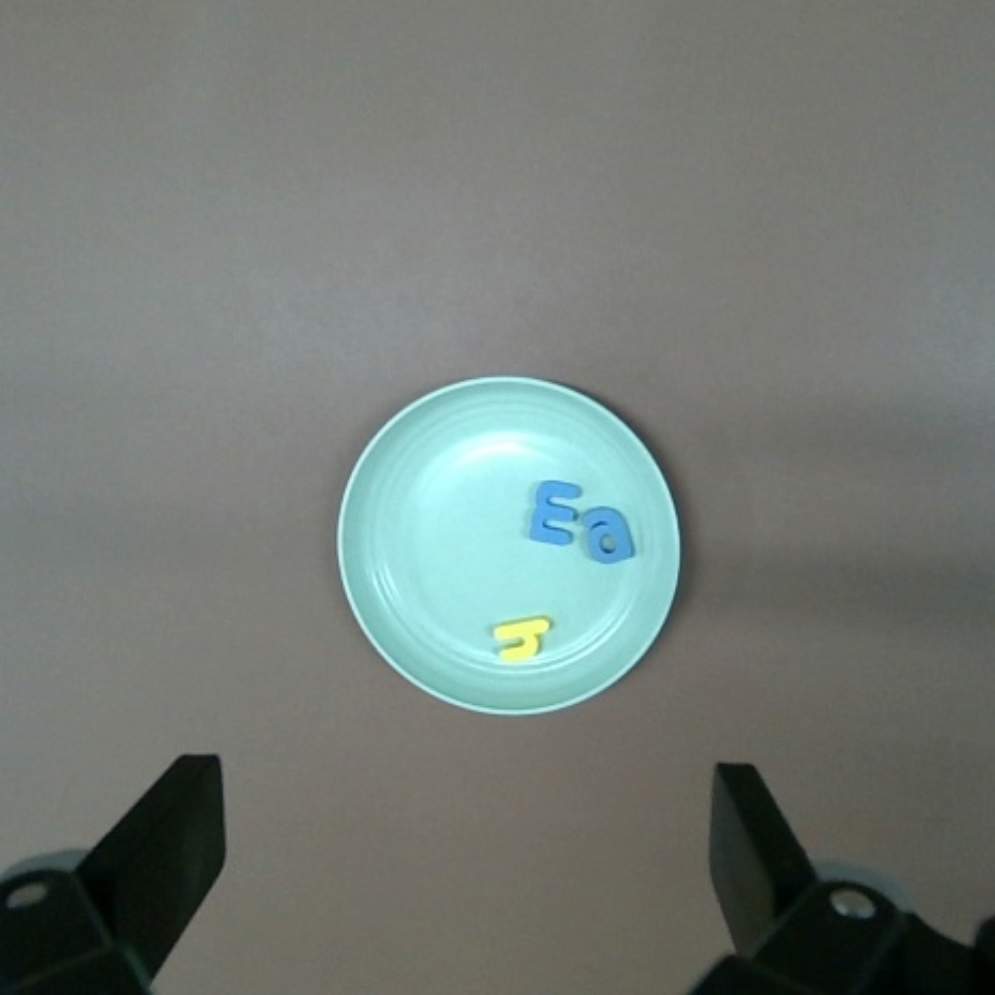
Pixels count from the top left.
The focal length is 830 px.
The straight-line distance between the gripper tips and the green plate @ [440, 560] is 349mm.
